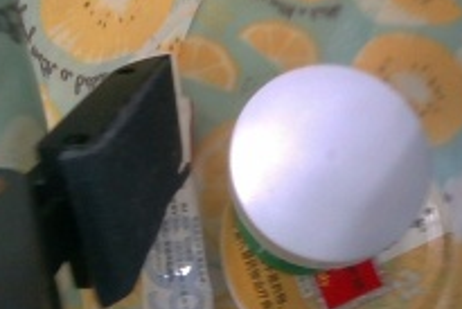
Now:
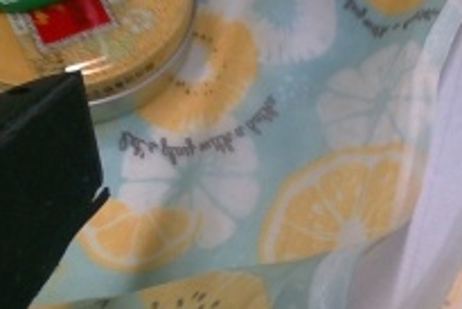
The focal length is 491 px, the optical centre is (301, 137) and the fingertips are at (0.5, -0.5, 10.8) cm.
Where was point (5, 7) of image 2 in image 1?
[295, 271]
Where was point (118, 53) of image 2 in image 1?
out of view
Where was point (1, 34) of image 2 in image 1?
[291, 297]
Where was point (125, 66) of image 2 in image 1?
out of view
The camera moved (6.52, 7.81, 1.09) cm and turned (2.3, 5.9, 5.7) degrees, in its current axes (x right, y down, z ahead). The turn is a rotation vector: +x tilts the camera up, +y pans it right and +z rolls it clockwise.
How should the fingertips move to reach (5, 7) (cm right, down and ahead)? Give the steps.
Same point in image 1: (295, 271)
Lens distortion: small
With the camera's turn undone = (295, 271) rotated by (-2.3, -5.9, -5.7) degrees = (259, 296)
Disparity in y = 296 - 7 = 289 px
Pixels from centre = 296 - 137 = 159 px
Depth = (focal length * move down - pixels from centre * move ahead) / disparity = (491 * 7.81 - 159 * 1.09) / 289 = (3834.71 - 173.31) / 289 = 3661.4 / 289 = 12.7 cm
Right of the camera = (x - centre x) * depth / focal length = (5 - 301) * 12.7 / 491 = -7.7 cm
Down from the camera = (y - centre y) * depth / focal length = (7 - 137) * 12.7 / 491 = -3.4 cm
Offset = (right, down, depth) - fingertips = (-7.7, -3.4, 12.7) - (0.5, -0.5, 10.8) = (-8.2, -2.9, 1.9) cm
Between the fingers? no
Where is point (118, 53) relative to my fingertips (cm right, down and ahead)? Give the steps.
Same point in image 1: out of view, so can't triangulate
Depth ≈ 12.9 cm
Right of the camera = (x - centre x) * depth / focal length = (118 - 301) * 12.9 / 491 = -4.8 cm
Down from the camera = (y - centre y) * depth / focal length = (53 - 137) * 12.9 / 491 = -2.2 cm
Offset = (right, down, depth) - fingertips = (-4.8, -2.2, 12.9) - (0.5, -0.5, 10.8) = (-5.3, -1.7, 2.1) cm
Between the fingers? no
